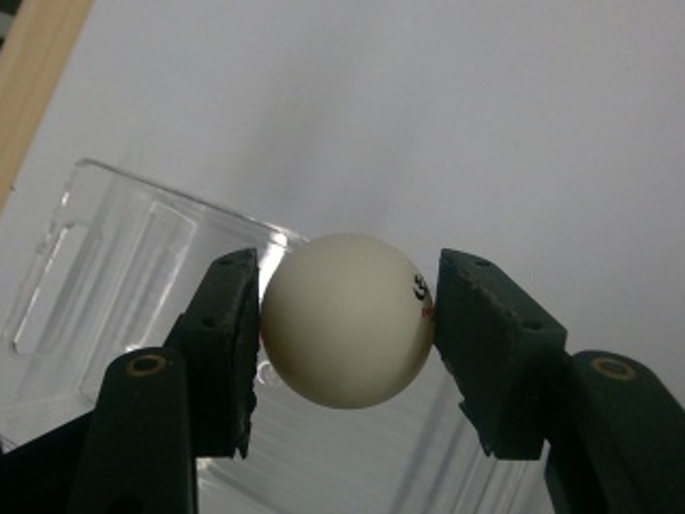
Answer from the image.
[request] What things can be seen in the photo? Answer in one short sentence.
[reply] A pale ball, dark gripper jaws, a clear plastic tray, a white surface and a strip of wood are in view.
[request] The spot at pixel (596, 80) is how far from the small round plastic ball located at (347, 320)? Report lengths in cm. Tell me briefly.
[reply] That's roughly 27.0 centimeters.
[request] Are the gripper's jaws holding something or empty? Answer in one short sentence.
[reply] The jaws are holding something between them.
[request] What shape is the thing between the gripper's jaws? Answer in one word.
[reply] Round
